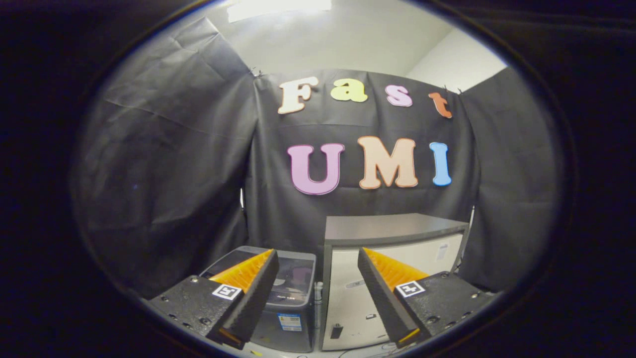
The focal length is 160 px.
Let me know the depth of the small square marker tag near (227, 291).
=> Around 5.9 centimetres.
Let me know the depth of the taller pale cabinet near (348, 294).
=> Around 28.3 centimetres.
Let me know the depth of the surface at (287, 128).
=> Around 83.6 centimetres.
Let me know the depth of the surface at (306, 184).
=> Around 81.9 centimetres.
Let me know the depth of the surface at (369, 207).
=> Around 77.1 centimetres.
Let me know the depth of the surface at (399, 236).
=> Around 27.6 centimetres.
